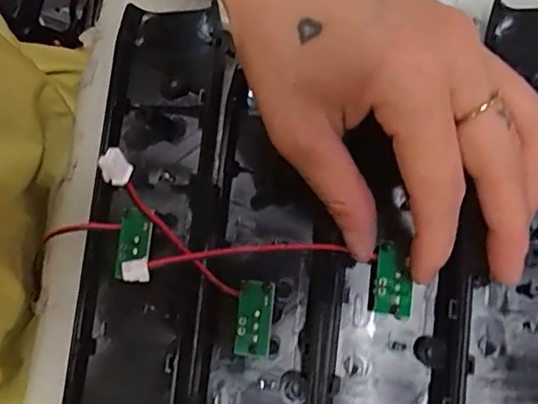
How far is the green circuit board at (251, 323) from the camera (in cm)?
23.3
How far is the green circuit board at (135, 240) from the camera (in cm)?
24.5
